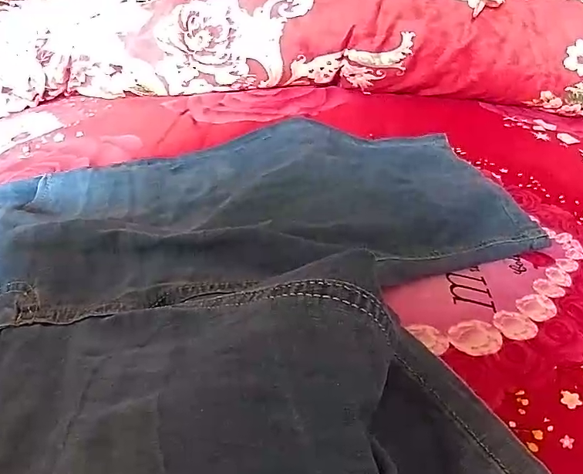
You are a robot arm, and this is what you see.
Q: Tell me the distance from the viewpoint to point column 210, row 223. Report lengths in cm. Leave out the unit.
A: 32.5
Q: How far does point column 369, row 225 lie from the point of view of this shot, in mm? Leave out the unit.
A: 319
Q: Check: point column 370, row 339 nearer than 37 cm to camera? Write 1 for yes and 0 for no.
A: 1
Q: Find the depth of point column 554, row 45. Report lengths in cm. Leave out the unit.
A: 55.7
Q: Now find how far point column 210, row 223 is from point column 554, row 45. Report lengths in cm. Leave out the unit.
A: 54.3
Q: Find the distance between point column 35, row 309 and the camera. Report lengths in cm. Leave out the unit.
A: 26.3
